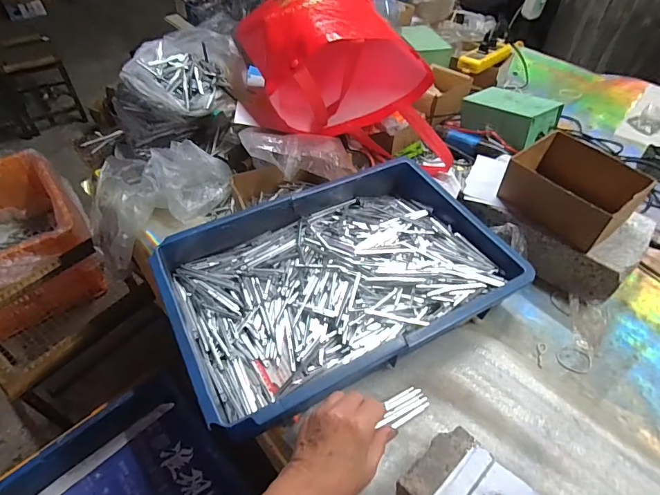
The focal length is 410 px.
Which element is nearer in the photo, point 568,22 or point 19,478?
point 19,478

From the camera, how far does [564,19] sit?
62.20 inches

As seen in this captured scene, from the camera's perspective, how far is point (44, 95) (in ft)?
5.713

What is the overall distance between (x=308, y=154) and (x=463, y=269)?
0.289 m

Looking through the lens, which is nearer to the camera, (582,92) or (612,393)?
(612,393)

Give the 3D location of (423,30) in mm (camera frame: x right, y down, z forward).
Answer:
(223, -517, 975)

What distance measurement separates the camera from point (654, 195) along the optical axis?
0.731 meters

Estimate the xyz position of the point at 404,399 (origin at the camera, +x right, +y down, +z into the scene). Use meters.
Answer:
(0.087, 0.177, 0.478)

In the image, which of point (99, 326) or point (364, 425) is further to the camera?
point (99, 326)

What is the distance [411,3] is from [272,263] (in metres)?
0.846

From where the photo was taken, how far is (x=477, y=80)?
90.5 cm

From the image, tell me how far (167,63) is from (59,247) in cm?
55.5

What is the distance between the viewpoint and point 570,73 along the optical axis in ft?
3.423

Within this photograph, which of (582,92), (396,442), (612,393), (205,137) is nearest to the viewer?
(396,442)

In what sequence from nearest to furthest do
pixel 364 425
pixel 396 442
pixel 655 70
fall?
1. pixel 364 425
2. pixel 396 442
3. pixel 655 70

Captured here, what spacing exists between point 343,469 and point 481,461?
0.506 ft

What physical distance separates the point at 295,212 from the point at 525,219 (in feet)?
1.093

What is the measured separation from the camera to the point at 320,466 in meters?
0.335

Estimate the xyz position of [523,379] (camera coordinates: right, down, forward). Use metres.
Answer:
(0.228, 0.156, 0.485)

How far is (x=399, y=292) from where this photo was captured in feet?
1.769

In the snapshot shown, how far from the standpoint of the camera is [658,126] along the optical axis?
0.860 metres

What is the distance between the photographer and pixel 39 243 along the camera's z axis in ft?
3.165

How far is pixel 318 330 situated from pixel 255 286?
10.7 cm
